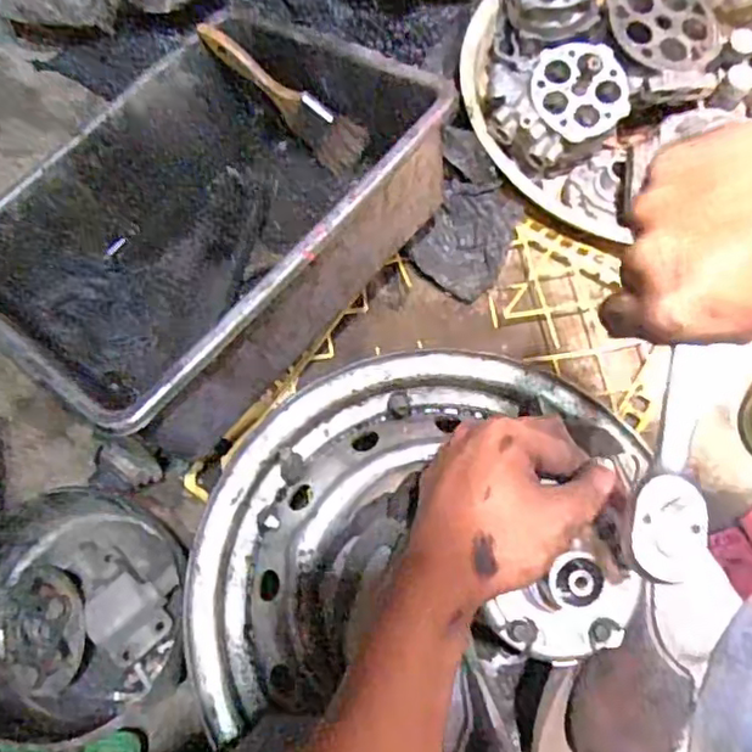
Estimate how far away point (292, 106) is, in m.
0.714
